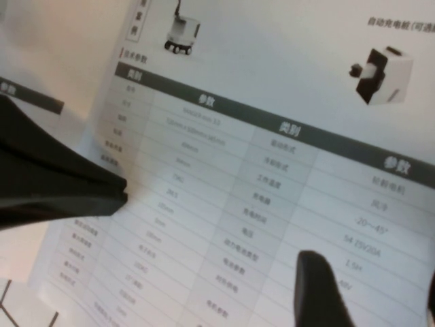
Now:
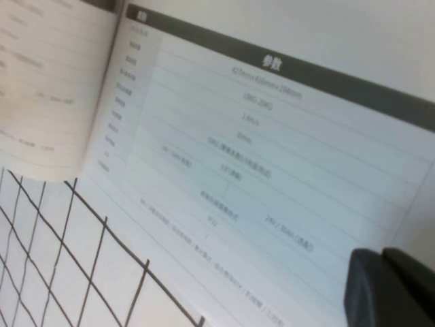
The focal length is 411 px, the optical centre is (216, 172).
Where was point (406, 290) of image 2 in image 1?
on the gripper
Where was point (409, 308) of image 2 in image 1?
on the gripper
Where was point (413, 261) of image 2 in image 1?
on the gripper
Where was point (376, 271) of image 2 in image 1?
on the gripper
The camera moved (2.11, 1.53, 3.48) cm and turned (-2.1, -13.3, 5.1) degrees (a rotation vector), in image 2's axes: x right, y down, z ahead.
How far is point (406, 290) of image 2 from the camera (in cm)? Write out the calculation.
Match in image 1: it moves with the camera, so can't triangulate
Depth ≈ 9.2 cm
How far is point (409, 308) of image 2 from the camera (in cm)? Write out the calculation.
Match in image 1: it moves with the camera, so can't triangulate
Depth ≈ 8.4 cm
